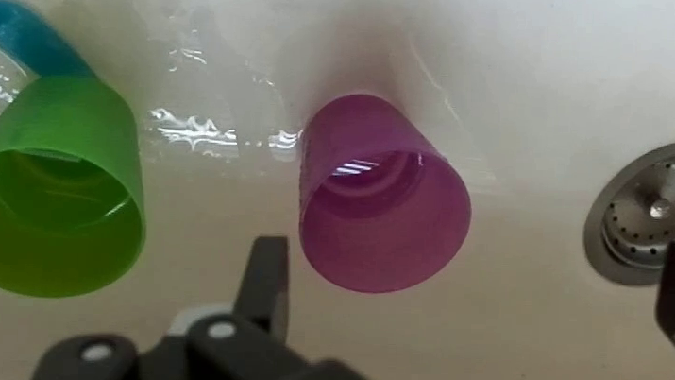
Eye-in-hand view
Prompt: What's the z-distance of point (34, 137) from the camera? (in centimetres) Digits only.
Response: 26.7

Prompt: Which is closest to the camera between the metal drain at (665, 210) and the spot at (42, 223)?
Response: spot at (42, 223)

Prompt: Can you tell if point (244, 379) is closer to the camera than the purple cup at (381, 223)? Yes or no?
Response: Yes

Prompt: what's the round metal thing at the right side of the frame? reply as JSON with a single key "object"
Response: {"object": "sink drain"}

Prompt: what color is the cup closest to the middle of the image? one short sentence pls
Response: The cup closest to the middle is purple.

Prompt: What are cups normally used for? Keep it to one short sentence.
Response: Cups are normally used for holding drinks.

